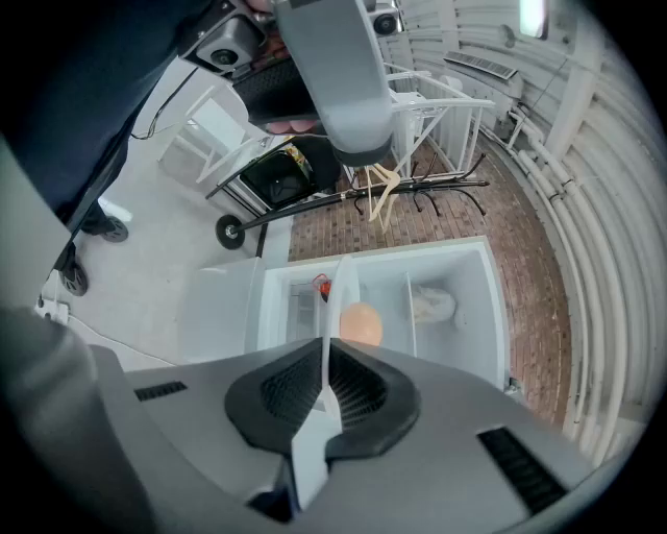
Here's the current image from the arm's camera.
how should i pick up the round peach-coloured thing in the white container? grip it gently around its sides and lift it straight up so it clears the container's walls.
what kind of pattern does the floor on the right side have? it has a brown brick-like pattern with lighter lines between the pieces.
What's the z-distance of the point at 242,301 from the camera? I'd say 53.9 centimetres.
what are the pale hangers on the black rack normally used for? hanging up clothes
